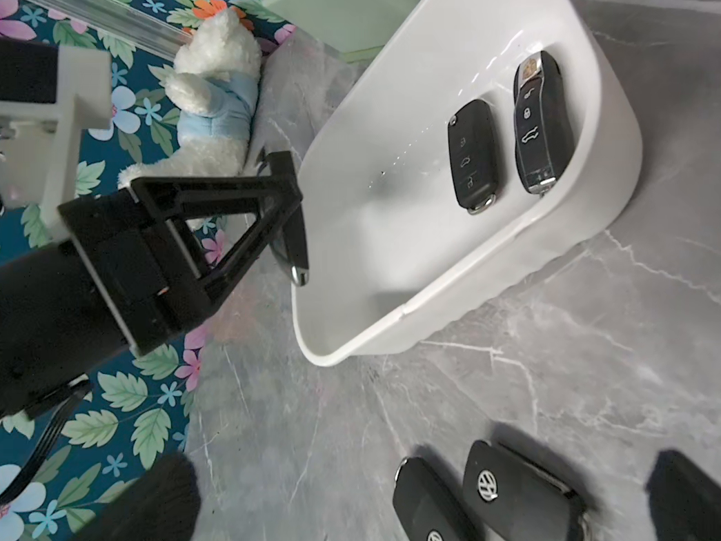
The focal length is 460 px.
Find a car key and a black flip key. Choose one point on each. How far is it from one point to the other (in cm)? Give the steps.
Car key: at (542, 132), depth ~ 24.4 cm
Black flip key: at (519, 500), depth ~ 21.5 cm
Offset in the image plane ~ 16.5 cm
Depth offset = 24.4 - 21.5 = 2.9 cm
Total distance = sqrt(offset in the image plane**2 + depth offset**2) = sqrt(16.5**2 + 2.9**2) = 16.8 cm
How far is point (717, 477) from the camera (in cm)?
17.2
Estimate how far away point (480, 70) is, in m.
0.31
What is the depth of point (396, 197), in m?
0.36
